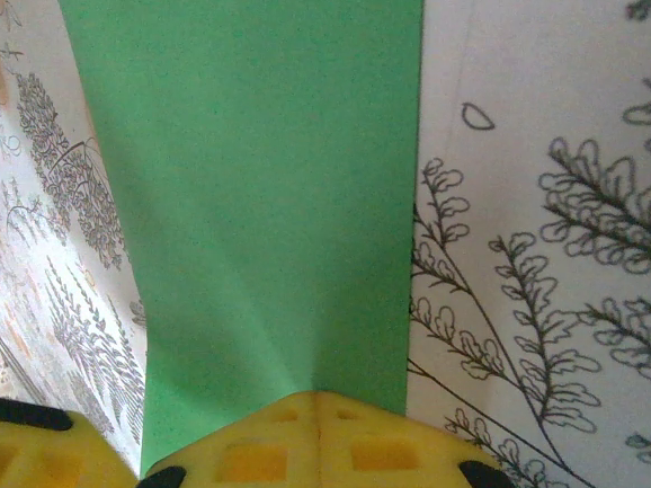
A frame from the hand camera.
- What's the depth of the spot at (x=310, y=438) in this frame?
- about 70 millimeters
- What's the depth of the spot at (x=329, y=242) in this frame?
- about 73 millimeters
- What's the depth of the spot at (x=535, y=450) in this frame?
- about 61 millimeters
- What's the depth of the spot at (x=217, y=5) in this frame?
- about 72 millimeters
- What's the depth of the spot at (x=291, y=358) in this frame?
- about 93 millimeters
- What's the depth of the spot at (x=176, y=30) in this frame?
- about 81 millimeters
